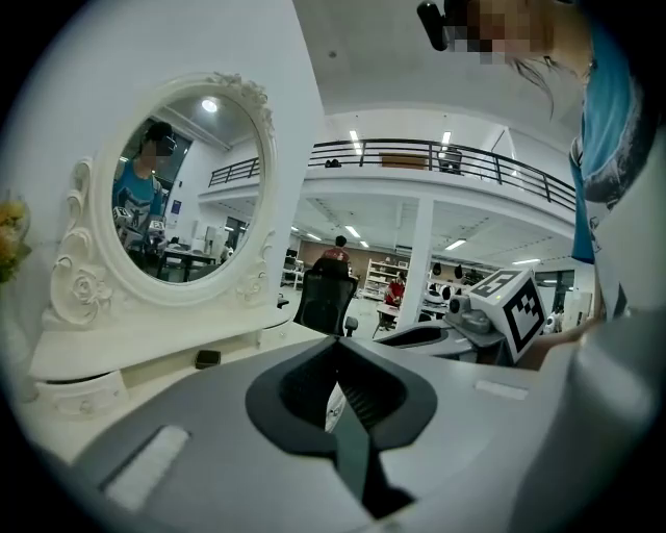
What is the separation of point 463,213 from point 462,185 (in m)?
0.570

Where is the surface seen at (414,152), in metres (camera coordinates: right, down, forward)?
(1.466, -2.021, 2.372)

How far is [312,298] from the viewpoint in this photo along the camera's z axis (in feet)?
4.695

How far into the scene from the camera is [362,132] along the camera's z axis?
3.736m

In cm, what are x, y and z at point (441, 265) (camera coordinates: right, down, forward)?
(205.8, 7.4, 269.9)

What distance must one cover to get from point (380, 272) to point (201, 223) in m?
6.031

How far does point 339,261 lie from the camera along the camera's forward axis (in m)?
1.472

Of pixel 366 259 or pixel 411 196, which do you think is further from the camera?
pixel 366 259

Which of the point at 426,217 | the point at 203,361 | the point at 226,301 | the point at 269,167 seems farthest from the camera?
the point at 426,217

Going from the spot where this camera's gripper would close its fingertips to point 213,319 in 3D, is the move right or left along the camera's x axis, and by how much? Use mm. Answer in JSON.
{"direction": "left", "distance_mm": 373}

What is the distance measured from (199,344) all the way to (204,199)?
5.546 meters

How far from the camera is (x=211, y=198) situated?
3852 mm

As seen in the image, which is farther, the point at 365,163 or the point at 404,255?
the point at 404,255

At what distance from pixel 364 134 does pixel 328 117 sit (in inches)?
45.88

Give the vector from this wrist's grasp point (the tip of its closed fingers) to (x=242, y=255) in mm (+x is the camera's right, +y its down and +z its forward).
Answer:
(-326, -76, 391)

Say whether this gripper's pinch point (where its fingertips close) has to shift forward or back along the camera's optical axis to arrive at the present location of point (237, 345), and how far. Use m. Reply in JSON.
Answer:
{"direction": "forward", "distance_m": 0.327}

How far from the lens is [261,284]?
23.22 inches

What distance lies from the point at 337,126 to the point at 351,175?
2.791 metres

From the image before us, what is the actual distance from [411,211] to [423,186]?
0.819m

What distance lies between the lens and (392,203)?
8.745 feet

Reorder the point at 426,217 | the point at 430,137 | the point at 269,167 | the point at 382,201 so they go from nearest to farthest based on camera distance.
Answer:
the point at 269,167
the point at 426,217
the point at 382,201
the point at 430,137

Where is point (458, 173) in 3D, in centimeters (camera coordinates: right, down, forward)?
(211.0, -152.2, 207.1)

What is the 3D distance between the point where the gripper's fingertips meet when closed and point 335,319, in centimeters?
132.0

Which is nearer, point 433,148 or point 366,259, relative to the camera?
point 433,148

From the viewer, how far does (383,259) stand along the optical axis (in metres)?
5.629

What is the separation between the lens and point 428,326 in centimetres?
17.3

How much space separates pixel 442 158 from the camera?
214.0 cm
